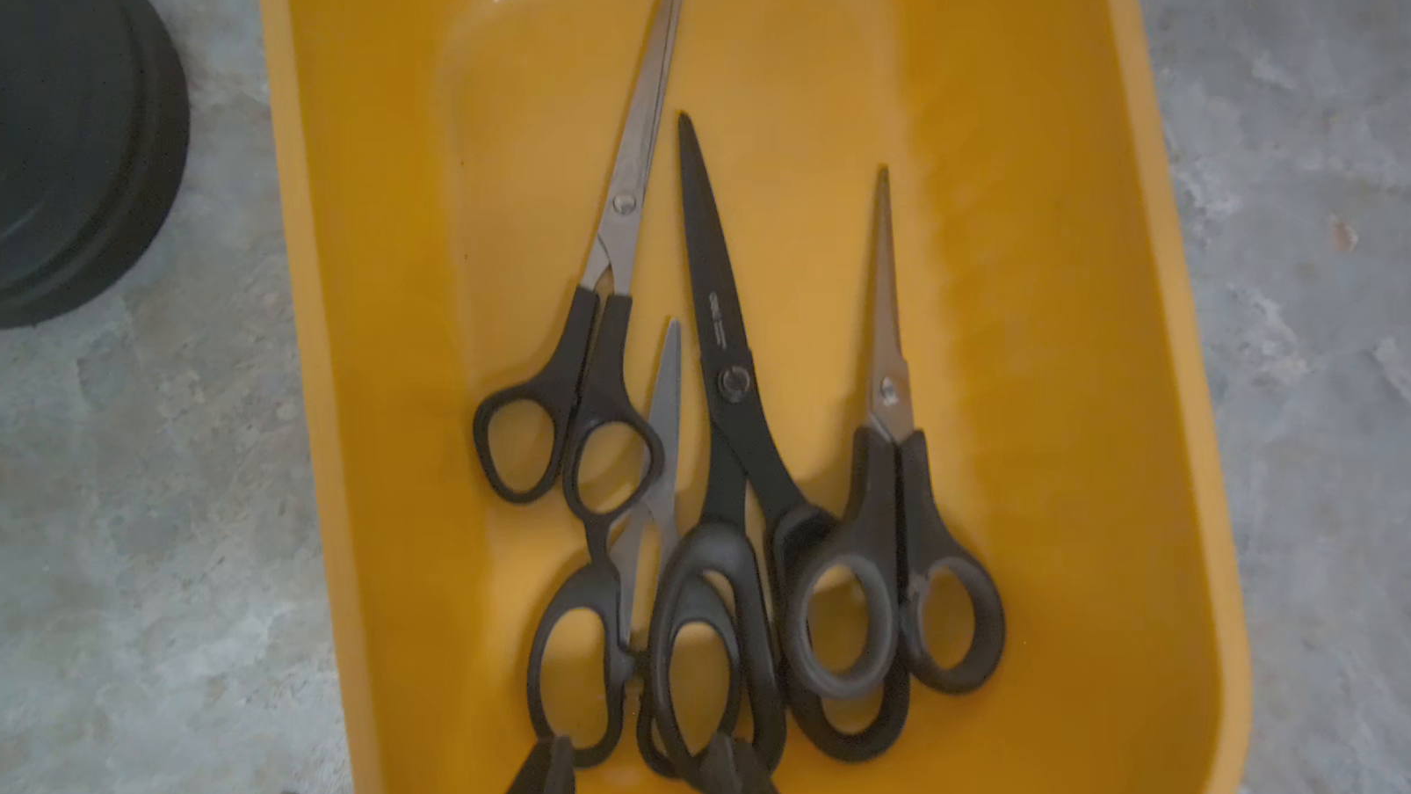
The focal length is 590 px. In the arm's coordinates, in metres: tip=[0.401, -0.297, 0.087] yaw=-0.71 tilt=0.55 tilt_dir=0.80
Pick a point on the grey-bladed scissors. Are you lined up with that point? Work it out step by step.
Grey-bladed scissors: pixel (600, 586)
Going straight down, the gripper lands at: (645, 635)
Error right in the image ≈ -0.012 m
Error up in the image ≈ 0.011 m
Image right, in the arm's axes = (cos(yaw), sin(yaw)) = (cos(-0.71), sin(-0.71)) = (0.758, -0.652)
Image up, in the arm's axes = (-sin(yaw), cos(yaw)) = (0.652, 0.758)
Move = error right × image right + error up × image up = -0.012 × (0.758, -0.652) + 0.011 × (0.652, 0.758) = (-0.002, 0.016) m
Goal = tip + move = (0.401, -0.297) + (-0.002, 0.016) = (0.399, -0.281) m
Length of the move = √((-0.002)² + 0.016²) = 0.016 m
Lined up (within 0.02 m)? 0.016 < 0.02, so yes
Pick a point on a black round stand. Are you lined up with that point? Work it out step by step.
Black round stand: pixel (3, 66)
Going straight down, the gripper lands at: (645, 635)
Error right in the image ≈ -0.162 m
Error up in the image ≈ 0.136 m
Image right, in the arm's axes = (cos(yaw), sin(yaw)) = (cos(-0.71), sin(-0.71)) = (0.758, -0.652)
Image up, in the arm's axes = (-sin(yaw), cos(yaw)) = (0.652, 0.758)
Move = error right × image right + error up × image up = -0.162 × (0.758, -0.652) + 0.136 × (0.652, 0.758) = (-0.034, 0.209) m
Goal = tip + move = (0.401, -0.297) + (-0.034, 0.209) = (0.367, -0.088) m
Length of the move = √((-0.034)² + 0.209²) = 0.212 m
Lined up (within 0.02 m)? 0.212 ≥ 0.02, so no
